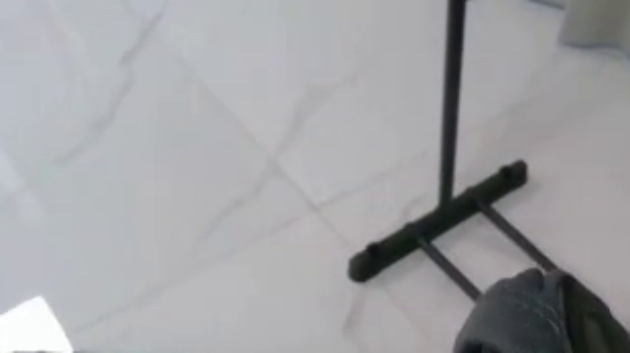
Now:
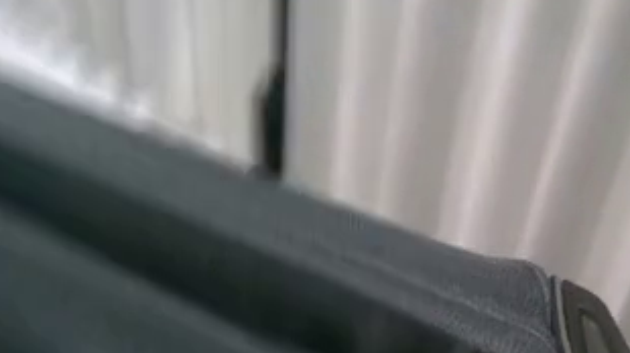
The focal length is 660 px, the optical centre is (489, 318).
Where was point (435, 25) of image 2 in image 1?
out of view
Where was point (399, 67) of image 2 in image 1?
out of view
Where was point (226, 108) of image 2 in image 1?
out of view
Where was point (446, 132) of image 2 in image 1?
out of view
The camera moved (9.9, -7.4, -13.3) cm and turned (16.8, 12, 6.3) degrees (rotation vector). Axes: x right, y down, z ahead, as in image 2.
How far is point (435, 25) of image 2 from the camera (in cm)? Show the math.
In image 1: out of view, so can't triangulate
Estimated depth ≈ 137.4 cm
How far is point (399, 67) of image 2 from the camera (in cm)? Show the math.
In image 1: out of view, so can't triangulate
Estimated depth ≈ 146.7 cm
